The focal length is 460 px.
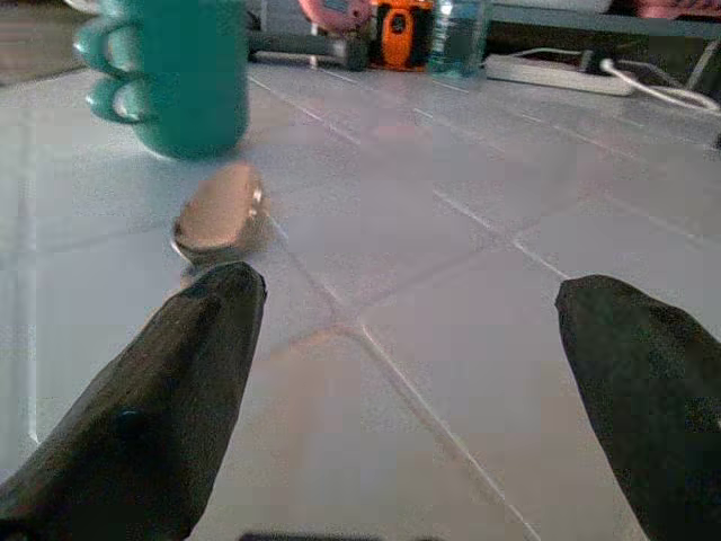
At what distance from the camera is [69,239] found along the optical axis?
0.684ft

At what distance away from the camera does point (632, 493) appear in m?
0.076

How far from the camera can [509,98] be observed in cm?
51.9

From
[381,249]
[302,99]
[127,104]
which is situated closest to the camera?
[381,249]

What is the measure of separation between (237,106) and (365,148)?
0.331ft

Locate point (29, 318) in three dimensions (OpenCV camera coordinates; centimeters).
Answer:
(-12.0, 2.0, 16.5)

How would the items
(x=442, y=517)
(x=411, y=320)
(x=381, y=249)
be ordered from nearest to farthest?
(x=442, y=517) → (x=411, y=320) → (x=381, y=249)

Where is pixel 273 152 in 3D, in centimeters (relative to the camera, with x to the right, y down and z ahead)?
(-6.0, -7.7, 31.7)

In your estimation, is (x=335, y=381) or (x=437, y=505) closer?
(x=437, y=505)

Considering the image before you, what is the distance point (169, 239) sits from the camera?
0.702 feet

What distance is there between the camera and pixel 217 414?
75 millimetres

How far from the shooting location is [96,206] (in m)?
0.236

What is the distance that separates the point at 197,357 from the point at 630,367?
0.228 feet

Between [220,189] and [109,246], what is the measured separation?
2.18 inches

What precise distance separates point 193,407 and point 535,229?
0.741 ft

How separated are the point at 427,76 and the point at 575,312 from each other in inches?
22.33

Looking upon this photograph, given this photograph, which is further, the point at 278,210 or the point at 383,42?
the point at 383,42

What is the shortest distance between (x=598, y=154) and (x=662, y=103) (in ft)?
0.891

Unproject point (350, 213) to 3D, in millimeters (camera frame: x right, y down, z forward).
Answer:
(-5, -28, 249)

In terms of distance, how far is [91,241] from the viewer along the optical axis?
20.9 centimetres

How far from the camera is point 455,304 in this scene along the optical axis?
189 millimetres

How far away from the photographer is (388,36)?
1.907 ft
